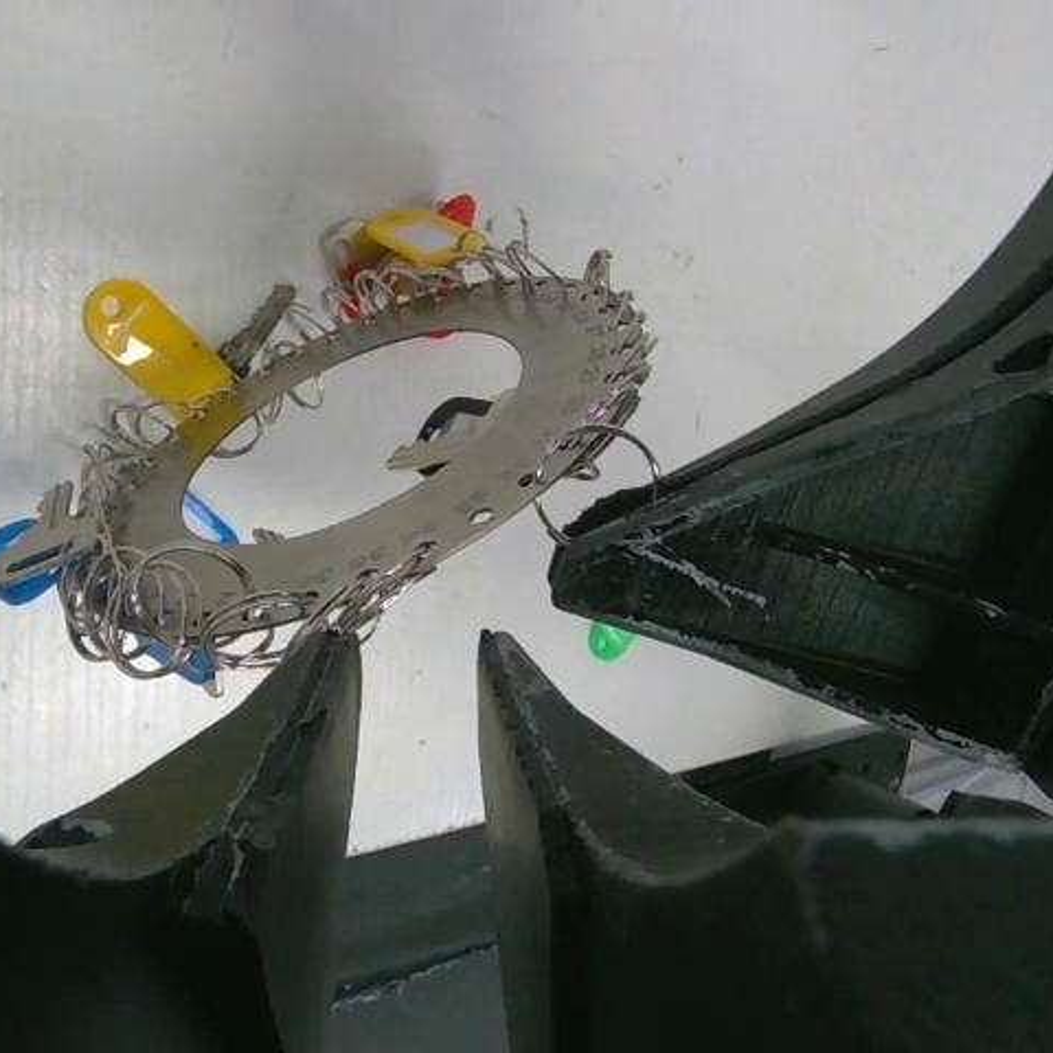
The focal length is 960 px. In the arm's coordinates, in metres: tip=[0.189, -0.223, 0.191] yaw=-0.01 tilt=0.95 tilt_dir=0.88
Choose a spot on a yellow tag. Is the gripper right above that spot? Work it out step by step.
Yellow tag: pixel (137, 330)
Going straight down, the gripper lands at: (43, 517)
Offset right in the picture ≈ 0.027 m
Offset up in the picture ≈ 0.052 m
Picture right, in the arm's axes = (cos(yaw), sin(yaw)) = (cos(-0.01), sin(-0.01)) = (1.000, -0.010)
Picture up, in the arm's axes = (-sin(yaw), cos(yaw)) = (0.010, 1.000)
Move = offset right × picture right + offset up × picture up = 0.027 × (1.000, -0.010) + 0.052 × (0.010, 1.000) = (0.028, 0.052) m
Target = tip + move = (0.189, -0.223) + (0.028, 0.052) = (0.217, -0.171) m
Distance to move = √(0.028² + 0.052²) = 0.059 m
Lined up (within 0.02 m)? 0.059 ≥ 0.02, so no
